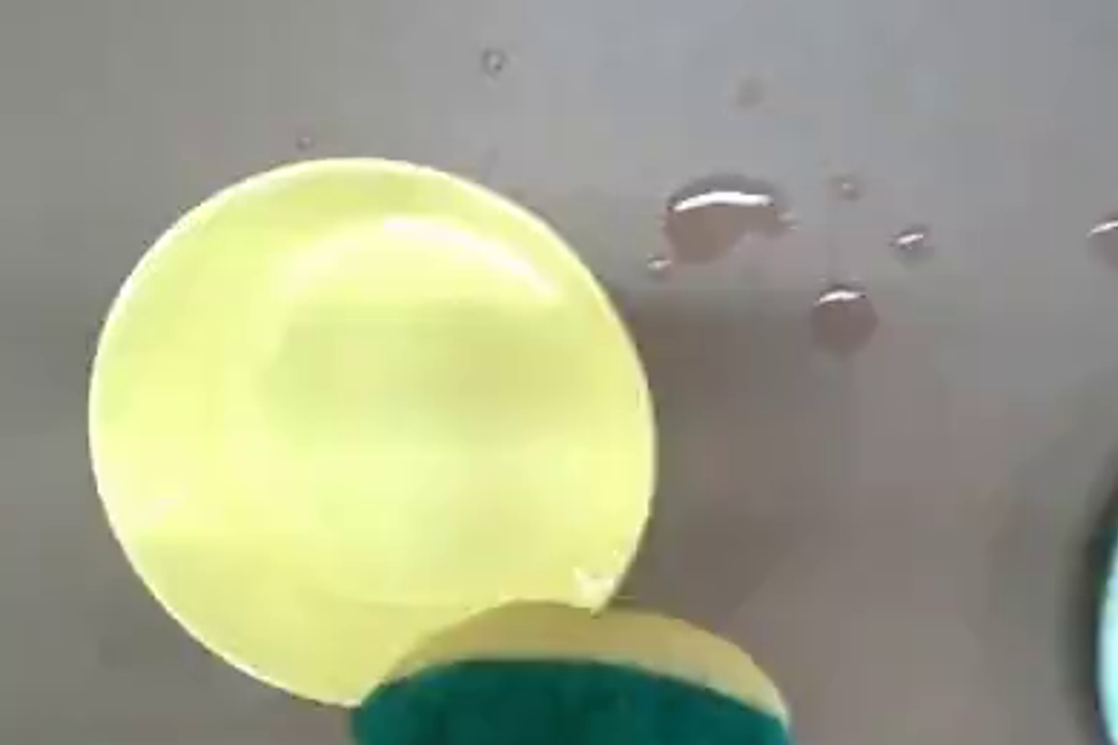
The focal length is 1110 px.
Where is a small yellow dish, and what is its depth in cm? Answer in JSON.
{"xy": [371, 425], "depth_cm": 27.3}
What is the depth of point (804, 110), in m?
0.261
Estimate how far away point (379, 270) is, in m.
0.260
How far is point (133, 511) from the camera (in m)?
0.241
